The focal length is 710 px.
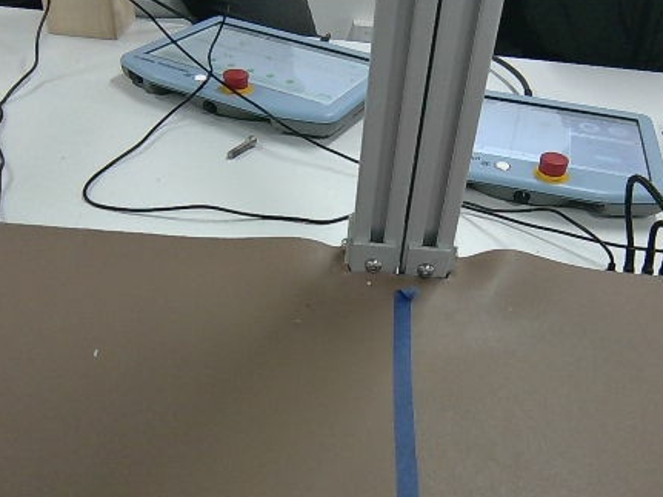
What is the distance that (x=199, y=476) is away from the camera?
12.61 inches

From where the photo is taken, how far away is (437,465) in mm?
331

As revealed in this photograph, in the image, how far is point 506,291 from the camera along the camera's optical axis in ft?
1.44

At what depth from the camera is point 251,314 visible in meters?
0.41

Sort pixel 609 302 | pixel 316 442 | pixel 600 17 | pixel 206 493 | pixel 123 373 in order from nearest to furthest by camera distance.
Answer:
pixel 206 493, pixel 316 442, pixel 123 373, pixel 609 302, pixel 600 17

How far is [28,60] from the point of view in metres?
0.94

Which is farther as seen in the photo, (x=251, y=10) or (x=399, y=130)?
(x=251, y=10)

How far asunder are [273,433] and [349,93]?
586 millimetres

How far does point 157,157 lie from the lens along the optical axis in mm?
767

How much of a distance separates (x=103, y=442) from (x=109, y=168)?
0.46m

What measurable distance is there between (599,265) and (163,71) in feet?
1.80

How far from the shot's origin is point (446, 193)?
0.41m

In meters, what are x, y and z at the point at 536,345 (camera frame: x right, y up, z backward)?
(0.118, -0.056, -0.402)

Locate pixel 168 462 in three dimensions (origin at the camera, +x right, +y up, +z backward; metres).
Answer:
(-0.074, -0.097, -0.326)

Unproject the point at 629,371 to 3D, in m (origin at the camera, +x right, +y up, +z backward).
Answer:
(0.170, -0.070, -0.390)

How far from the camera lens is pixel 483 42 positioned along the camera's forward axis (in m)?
0.36

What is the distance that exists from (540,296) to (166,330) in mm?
225

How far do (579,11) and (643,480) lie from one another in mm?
1001

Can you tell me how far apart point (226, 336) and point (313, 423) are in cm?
7.7

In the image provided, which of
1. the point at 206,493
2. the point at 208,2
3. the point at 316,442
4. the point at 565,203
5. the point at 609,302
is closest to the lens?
the point at 206,493

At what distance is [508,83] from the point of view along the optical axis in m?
0.99

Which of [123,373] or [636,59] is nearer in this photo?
[123,373]

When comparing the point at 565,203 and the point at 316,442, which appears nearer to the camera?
the point at 316,442
